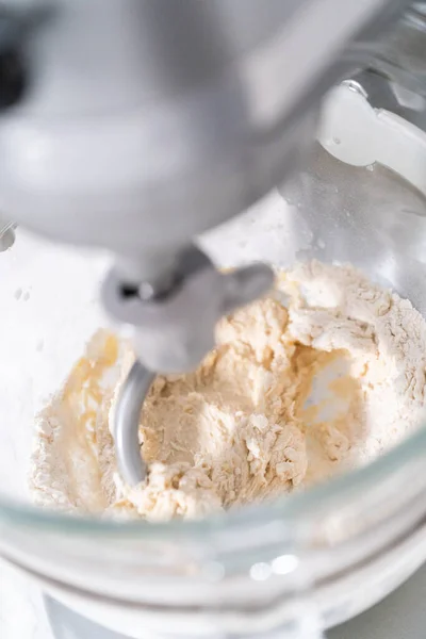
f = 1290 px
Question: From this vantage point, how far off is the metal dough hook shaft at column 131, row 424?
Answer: The depth is 0.684 metres.

